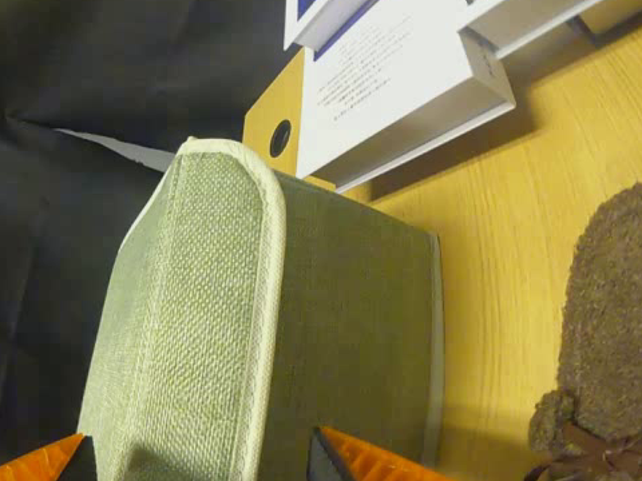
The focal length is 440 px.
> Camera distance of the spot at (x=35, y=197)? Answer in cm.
~82.6cm.
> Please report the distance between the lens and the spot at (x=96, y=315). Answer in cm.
~82.6cm.
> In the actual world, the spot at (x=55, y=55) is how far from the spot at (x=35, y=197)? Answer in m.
~0.376m.
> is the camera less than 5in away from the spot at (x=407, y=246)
No.
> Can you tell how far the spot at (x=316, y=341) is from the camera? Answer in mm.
~200mm.
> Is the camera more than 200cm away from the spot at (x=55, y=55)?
No.
